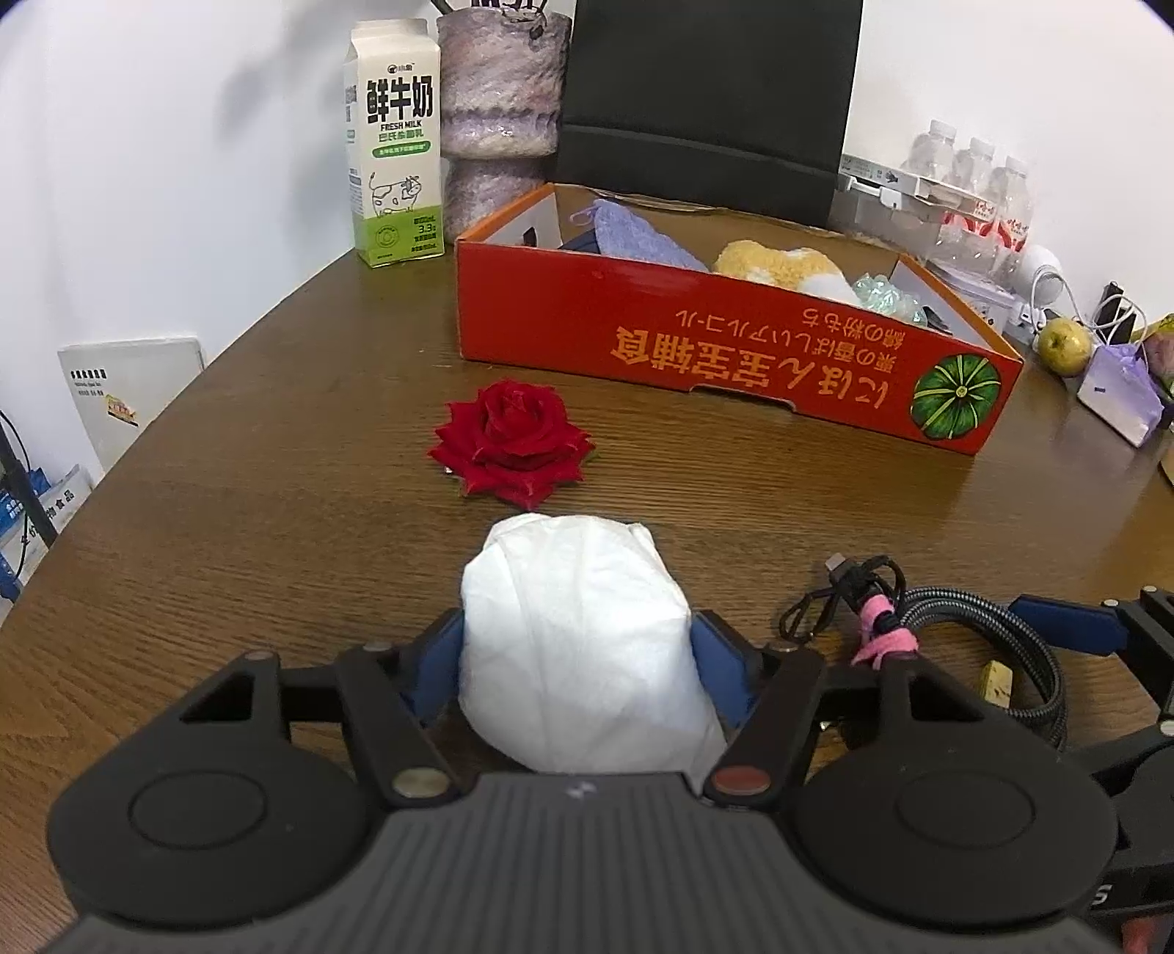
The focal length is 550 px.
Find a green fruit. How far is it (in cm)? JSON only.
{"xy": [955, 395], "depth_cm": 25.5}
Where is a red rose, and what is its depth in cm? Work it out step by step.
Position in the image: (511, 442)
Endpoints: (447, 424), (582, 460)
Size in the image = sqrt((582 - 447)**2 + (460 - 424)**2) = 140 px
Actual size ~ 5.6 cm
Distance = focal length * actual size / size in the image = 550 * 5.6 / 140 = 22.0 cm
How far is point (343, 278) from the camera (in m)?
0.41
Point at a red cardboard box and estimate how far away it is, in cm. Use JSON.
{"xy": [536, 303], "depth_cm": 27.0}
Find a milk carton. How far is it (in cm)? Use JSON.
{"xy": [393, 61], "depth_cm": 32.4}
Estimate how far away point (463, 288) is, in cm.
27.1
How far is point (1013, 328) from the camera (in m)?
0.52
